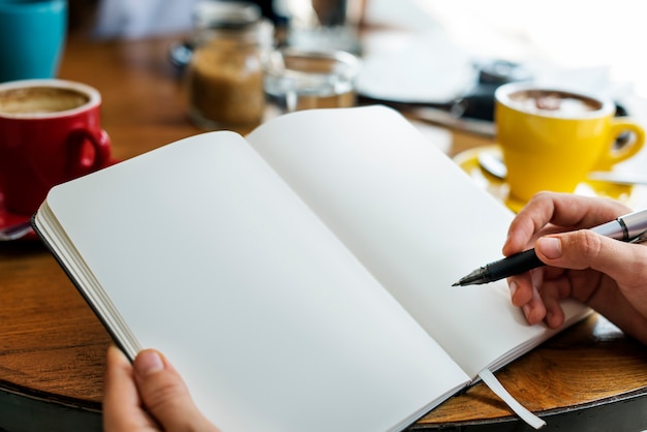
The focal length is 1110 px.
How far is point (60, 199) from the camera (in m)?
0.585
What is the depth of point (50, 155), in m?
0.688
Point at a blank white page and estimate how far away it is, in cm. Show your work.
Pixel: (403, 221)
Endpoints: (301, 113), (527, 345)
Size in pixels = √((527 - 301)² + (345 - 113)²) = 324 px
Physical size ≈ 18.5 cm
Depth = focal length · physical size / size in pixels = 1110 · 18.5 / 324 = 63.4 cm
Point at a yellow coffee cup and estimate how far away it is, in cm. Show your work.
Pixel: (557, 137)
Endpoints: (496, 135), (644, 140)
Size in pixels = √((644 - 496)² + (140 - 135)²) = 148 px
Physical size ≈ 10.1 cm
Depth = focal length · physical size / size in pixels = 1110 · 10.1 / 148 = 75.8 cm
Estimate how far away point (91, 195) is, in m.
0.589
